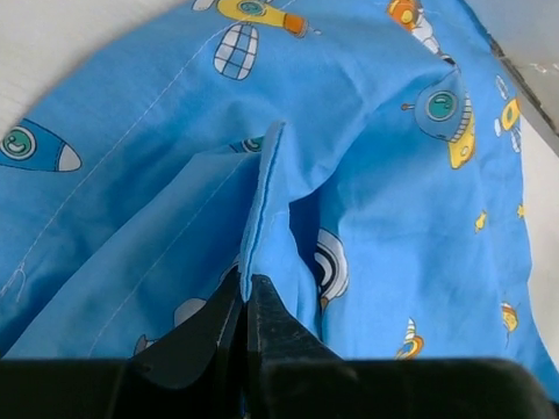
[INFO] nearer item, point <291, 326> vs point <134, 33>: Point <291, 326>.
[INFO] point <494, 161> depth estimate: 14.0 inches.
[INFO] camera distance difference point <322, 50> vs point <64, 344>: 1.7 inches.
